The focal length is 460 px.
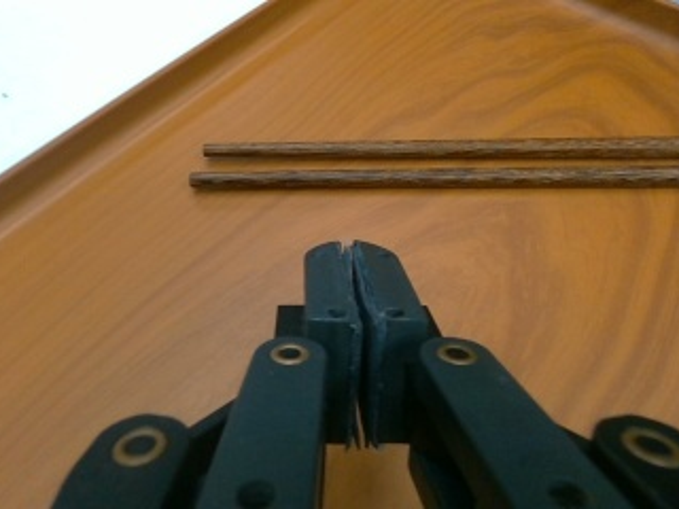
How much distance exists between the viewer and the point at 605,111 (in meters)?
0.183

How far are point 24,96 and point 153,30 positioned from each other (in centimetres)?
6.2

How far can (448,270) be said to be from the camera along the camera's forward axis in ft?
0.469

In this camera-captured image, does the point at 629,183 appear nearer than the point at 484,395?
No

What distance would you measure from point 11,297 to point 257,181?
0.083 metres

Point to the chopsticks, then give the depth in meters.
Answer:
[484,177], 0.157 meters

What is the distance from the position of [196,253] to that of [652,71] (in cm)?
19.5

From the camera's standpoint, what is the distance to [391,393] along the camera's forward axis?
0.075 m

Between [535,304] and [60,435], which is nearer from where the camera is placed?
[60,435]

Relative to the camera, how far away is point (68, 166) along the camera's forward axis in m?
0.148

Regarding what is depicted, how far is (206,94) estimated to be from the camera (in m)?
0.173

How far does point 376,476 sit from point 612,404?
0.216 feet

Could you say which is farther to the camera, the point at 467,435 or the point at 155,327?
the point at 155,327

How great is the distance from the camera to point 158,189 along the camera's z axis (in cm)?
15.0

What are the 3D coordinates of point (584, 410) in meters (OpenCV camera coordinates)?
(0.063, 0.041, 0.125)

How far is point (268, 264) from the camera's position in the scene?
0.458ft

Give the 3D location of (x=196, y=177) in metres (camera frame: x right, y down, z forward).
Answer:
(-0.048, -0.026, 0.150)

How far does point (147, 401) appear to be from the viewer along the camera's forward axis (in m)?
0.117
